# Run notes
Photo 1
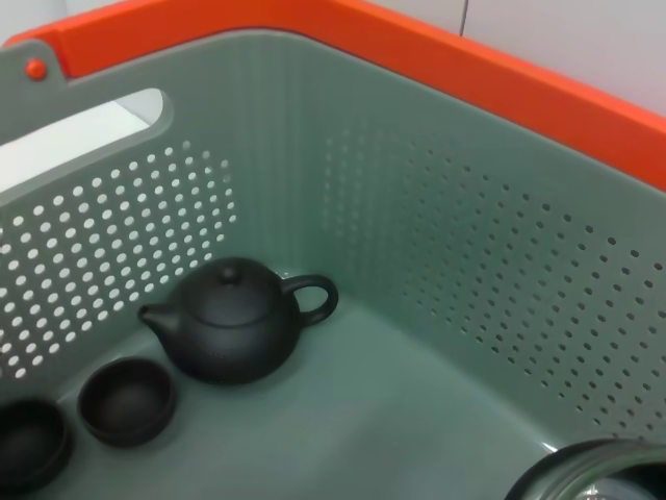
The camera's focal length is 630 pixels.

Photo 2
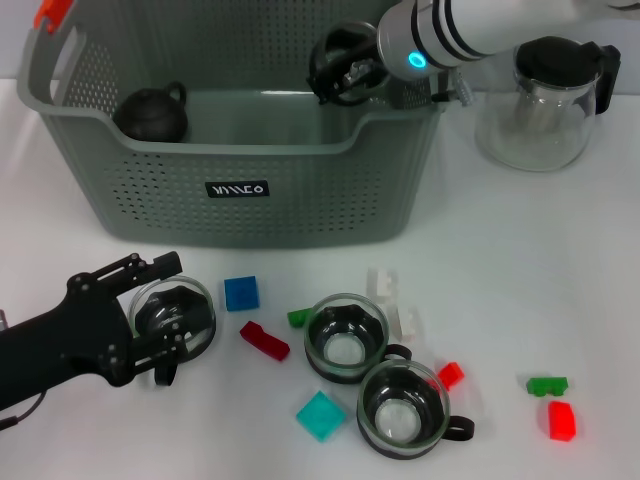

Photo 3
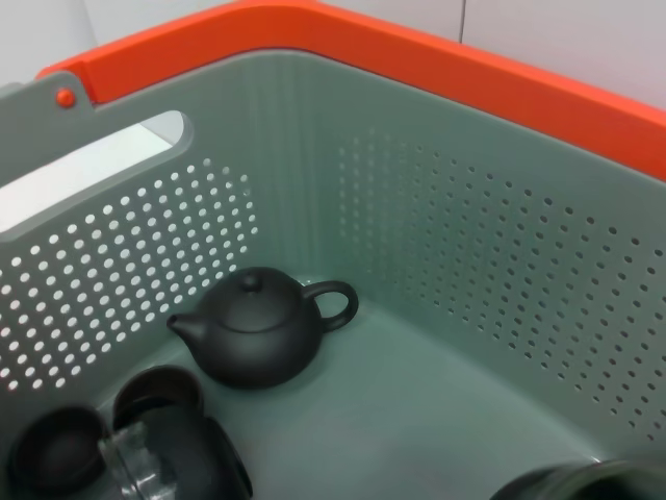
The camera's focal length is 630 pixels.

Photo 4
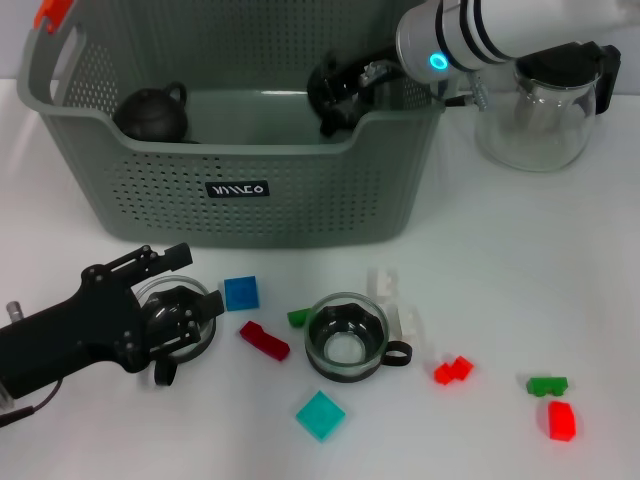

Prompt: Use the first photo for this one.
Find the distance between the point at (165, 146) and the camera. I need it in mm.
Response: It's about 329 mm away.

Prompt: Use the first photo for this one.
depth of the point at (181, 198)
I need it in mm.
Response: Depth: 353 mm.

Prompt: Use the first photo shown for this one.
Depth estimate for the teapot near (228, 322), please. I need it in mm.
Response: Maybe 338 mm.

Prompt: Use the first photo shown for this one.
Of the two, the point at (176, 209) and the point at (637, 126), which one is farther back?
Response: That would be the point at (176, 209).

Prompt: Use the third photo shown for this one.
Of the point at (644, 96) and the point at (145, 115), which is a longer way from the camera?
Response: The farther one is the point at (145, 115).

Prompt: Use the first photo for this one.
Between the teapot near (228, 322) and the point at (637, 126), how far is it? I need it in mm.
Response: 215 mm or so.

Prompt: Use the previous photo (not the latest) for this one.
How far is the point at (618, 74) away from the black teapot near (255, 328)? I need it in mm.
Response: Looks like 221 mm.

